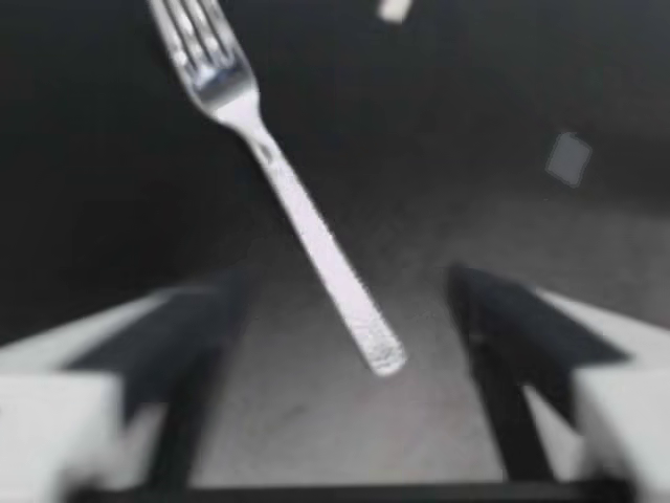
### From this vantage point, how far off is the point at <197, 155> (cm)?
25.4 centimeters

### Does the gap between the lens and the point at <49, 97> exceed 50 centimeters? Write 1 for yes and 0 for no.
0

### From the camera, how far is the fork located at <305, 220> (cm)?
26.2 centimeters

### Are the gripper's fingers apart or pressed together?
Apart, with a wide gap

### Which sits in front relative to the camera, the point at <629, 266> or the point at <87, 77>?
the point at <87, 77>

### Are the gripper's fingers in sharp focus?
No, the gripper's fingers look blurry.

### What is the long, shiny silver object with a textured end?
It is a metal fork.

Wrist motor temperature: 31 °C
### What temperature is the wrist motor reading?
The wrist motor is reading 31 °C.

